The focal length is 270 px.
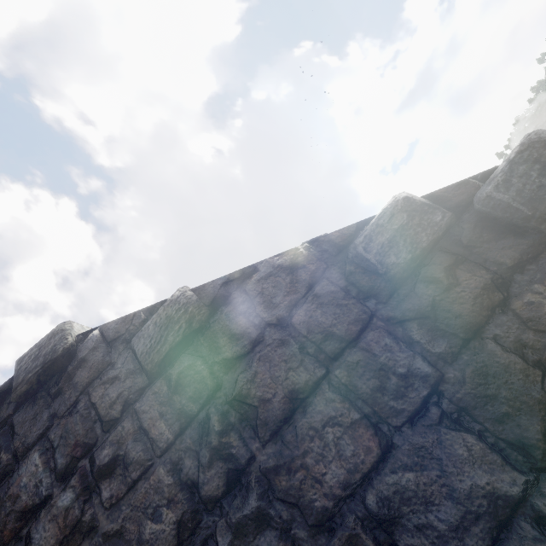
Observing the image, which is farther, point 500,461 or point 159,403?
point 159,403

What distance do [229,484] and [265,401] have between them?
1.62 feet

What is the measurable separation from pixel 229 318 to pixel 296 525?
127 centimetres

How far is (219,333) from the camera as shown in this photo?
6.84ft

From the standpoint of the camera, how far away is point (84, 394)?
7.53 feet

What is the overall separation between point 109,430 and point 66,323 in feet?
4.13

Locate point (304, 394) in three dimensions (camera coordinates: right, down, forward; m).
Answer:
(0.19, 0.75, 1.68)

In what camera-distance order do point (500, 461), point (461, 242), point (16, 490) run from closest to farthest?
1. point (500, 461)
2. point (461, 242)
3. point (16, 490)

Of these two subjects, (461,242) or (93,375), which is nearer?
(461,242)

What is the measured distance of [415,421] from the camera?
1.42 meters

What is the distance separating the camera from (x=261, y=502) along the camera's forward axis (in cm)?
151

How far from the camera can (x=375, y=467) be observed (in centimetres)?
140

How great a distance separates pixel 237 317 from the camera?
2.09 meters

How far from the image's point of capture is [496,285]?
1.57 metres

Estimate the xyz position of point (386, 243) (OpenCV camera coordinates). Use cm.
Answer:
(77, -20, 186)

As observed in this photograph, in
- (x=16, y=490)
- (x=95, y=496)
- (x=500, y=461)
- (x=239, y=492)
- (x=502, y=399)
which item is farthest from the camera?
(x=16, y=490)

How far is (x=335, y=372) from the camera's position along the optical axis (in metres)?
1.67

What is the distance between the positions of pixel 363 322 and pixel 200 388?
1.23 meters

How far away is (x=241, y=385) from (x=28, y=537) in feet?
6.16

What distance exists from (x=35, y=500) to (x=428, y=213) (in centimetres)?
352

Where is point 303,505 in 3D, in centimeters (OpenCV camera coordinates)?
(16, 122, 144)

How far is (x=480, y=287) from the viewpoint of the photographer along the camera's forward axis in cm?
159
